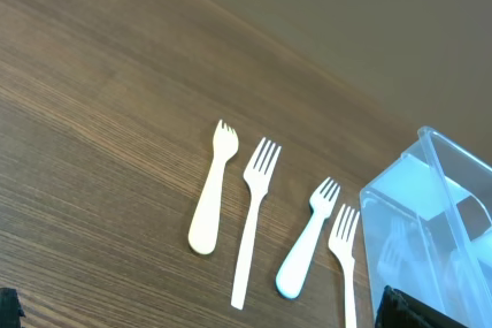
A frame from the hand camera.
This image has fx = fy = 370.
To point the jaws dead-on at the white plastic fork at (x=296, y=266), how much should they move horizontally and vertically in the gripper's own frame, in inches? right 3.1 inches and down 5.1 inches
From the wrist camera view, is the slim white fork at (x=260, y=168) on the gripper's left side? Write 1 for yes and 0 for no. 0
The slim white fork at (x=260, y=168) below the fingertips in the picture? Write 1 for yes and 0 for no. 0
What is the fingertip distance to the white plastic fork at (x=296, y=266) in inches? 8.9 inches
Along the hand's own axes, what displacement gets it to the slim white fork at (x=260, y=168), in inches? right 2.3 inches, down 3.2 inches and forward 10.2 inches
